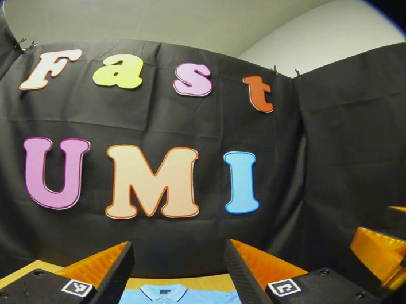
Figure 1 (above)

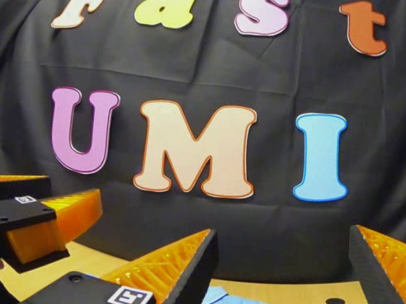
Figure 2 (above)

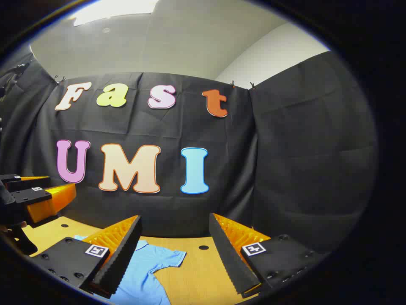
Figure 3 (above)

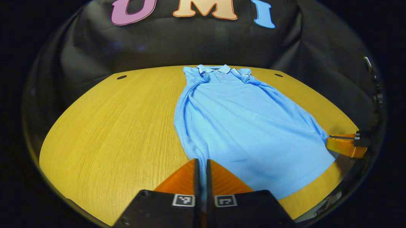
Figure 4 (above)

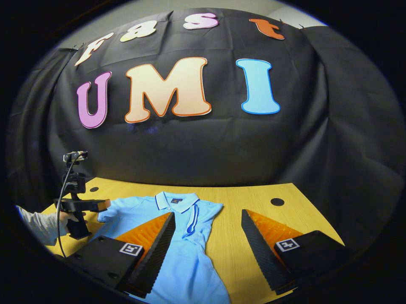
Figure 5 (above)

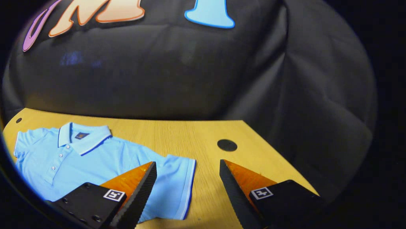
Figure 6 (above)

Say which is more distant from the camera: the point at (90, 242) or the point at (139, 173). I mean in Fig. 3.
point at (139, 173)

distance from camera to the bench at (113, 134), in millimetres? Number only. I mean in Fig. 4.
173

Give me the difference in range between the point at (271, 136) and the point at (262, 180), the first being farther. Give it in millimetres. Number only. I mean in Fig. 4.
61

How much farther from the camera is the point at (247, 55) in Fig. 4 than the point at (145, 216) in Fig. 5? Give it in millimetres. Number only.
226

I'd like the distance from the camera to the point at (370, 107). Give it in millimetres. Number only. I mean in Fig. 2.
723

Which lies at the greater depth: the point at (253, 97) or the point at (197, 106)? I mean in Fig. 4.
point at (253, 97)

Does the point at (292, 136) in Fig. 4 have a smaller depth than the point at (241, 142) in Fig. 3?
Yes.

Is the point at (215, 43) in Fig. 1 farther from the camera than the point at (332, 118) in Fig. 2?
Yes.

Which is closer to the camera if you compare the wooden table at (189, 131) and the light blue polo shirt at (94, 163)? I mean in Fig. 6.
light blue polo shirt

